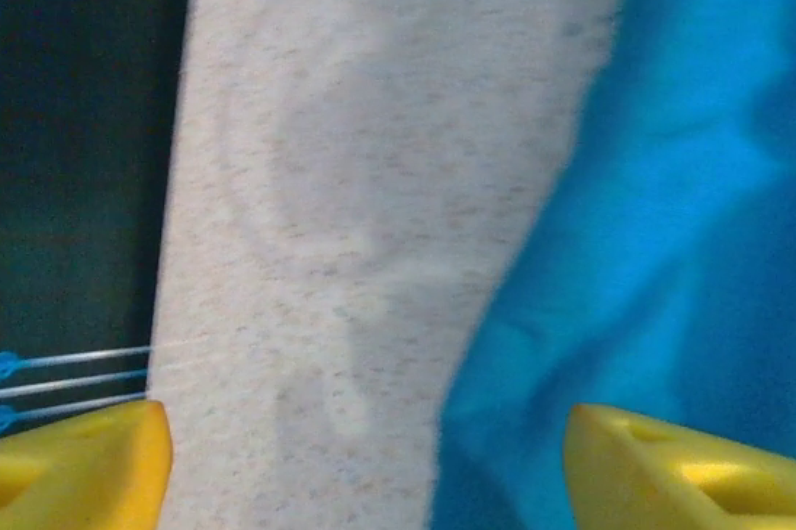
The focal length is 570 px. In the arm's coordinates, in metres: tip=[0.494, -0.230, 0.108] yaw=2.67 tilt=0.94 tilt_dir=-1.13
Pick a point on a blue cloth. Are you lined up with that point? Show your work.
Blue cloth: at (661, 292)
Going straight down, the gripper lands at: (592, 368)
Gap right in the picture ~ 0.013 m
Gap up in the picture ~ 0.020 m
Picture right, in the arm's axes = (cos(yaw), sin(yaw)) = (cos(2.67), sin(2.67)) = (-0.891, 0.454)
Picture up, in the arm's axes = (-sin(yaw), cos(yaw)) = (-0.454, -0.891)
Move = gap right * picture right + gap up * picture up = 0.013 * (-0.891, 0.454) + 0.020 * (-0.454, -0.891) = (-0.021, -0.012) m
Goal = tip + move = (0.494, -0.230) + (-0.021, -0.012) = (0.473, -0.242) m
Distance to move = sqrt((-0.021)**2 + (-0.012)**2) = 0.024 m
Lined up (within 0.02 m)? 0.024 >= 0.02, so no
